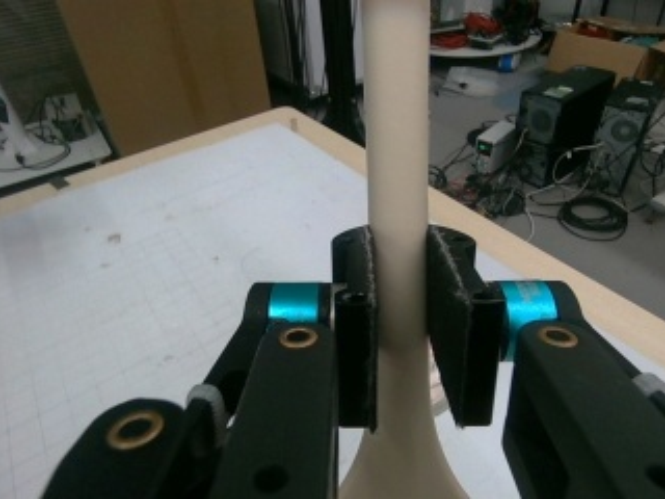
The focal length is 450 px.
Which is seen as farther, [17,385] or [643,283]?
[643,283]

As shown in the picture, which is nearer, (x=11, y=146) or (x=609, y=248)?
(x=609, y=248)

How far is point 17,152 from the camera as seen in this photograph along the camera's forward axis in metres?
2.098

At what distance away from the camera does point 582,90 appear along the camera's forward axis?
5.067 ft

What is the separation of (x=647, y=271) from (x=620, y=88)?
27.32 inches

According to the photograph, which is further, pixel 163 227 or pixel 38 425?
pixel 163 227

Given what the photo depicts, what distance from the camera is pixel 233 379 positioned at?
2.86 inches

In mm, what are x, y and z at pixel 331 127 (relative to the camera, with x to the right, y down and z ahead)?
(-2, -456, 1698)

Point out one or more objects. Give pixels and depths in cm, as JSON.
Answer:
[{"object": "handle", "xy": [395, 188], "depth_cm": 9.7}]

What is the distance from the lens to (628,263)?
4.455 ft

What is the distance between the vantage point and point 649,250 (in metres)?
1.390

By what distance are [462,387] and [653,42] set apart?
107.01 inches

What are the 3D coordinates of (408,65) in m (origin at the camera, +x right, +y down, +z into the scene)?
(0.015, -0.037, 0.090)

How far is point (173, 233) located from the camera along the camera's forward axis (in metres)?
0.597

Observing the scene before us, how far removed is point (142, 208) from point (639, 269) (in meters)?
1.392

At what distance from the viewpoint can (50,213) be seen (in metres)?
0.666

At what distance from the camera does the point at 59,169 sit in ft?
6.580

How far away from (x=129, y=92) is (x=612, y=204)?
1.951 metres
